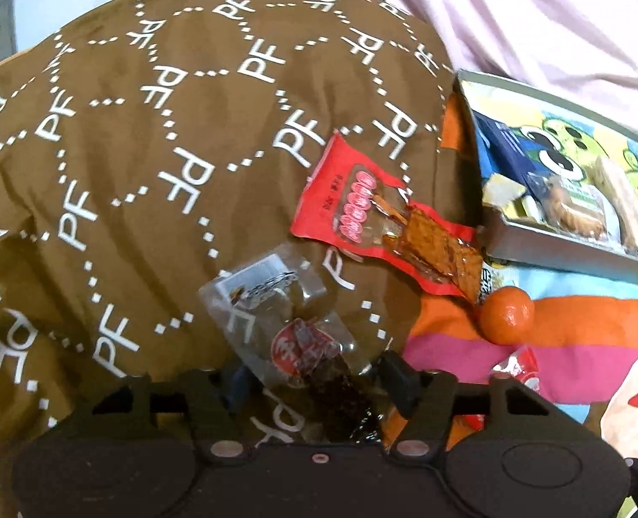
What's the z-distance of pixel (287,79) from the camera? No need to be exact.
Looks like 0.18 m.
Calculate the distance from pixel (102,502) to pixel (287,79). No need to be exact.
Around 0.22 m, point to point.
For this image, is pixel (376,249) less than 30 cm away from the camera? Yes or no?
yes
